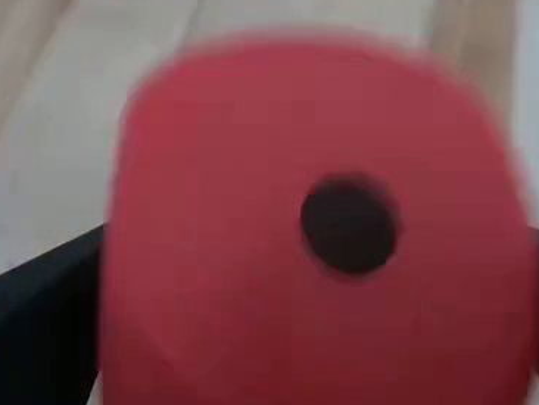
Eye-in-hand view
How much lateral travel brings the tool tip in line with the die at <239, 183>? 1.5 cm left
